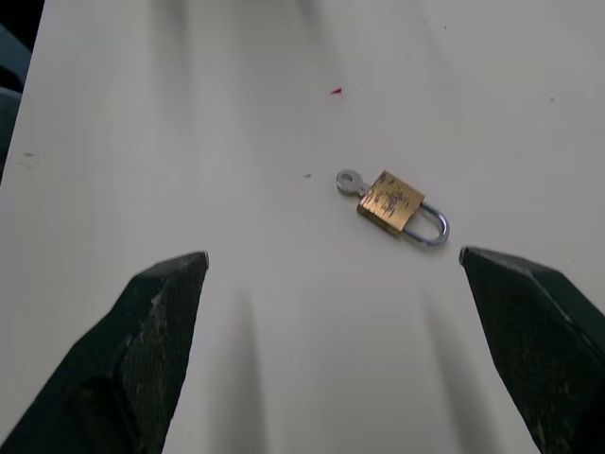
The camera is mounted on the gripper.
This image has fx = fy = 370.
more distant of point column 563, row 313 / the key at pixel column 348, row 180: key at pixel column 348, row 180
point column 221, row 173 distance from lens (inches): 7.0
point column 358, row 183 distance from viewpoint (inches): 6.9
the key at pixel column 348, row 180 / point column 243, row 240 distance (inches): 2.3
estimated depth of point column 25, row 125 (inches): 7.2
